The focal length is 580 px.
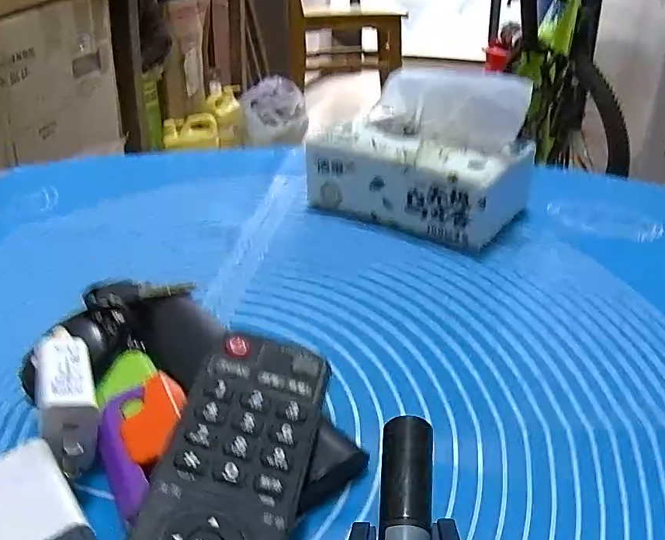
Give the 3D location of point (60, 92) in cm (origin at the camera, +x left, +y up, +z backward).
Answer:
(53.1, 37.1, -101.7)

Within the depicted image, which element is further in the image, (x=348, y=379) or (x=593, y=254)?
(x=593, y=254)

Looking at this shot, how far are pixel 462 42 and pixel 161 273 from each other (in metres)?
3.01

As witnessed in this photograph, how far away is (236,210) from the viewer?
1.400ft

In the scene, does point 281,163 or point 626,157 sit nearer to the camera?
point 281,163

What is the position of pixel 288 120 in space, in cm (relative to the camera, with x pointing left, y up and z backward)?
(14.4, 47.2, -178.0)

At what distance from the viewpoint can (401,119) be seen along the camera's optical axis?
0.39m

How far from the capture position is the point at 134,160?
54.5 centimetres

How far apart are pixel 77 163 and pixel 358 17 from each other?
148.1cm

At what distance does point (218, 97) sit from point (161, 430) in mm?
1607

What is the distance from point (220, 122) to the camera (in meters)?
1.61

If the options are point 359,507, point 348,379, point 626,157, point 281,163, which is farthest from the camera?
point 626,157

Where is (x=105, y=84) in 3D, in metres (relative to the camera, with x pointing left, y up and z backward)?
(0.491, 0.420, -1.147)

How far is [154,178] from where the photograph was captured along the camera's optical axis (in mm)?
500

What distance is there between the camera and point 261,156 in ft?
1.71

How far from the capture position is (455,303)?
31.3cm

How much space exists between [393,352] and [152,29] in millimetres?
1332

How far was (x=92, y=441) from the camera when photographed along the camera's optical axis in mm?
215

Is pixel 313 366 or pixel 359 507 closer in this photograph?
pixel 359 507

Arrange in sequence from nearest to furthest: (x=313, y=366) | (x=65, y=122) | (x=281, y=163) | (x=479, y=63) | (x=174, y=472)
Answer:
(x=174, y=472) < (x=313, y=366) < (x=281, y=163) < (x=65, y=122) < (x=479, y=63)

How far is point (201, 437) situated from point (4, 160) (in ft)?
3.08

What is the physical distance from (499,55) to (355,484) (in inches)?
78.79

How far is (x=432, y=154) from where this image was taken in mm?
360
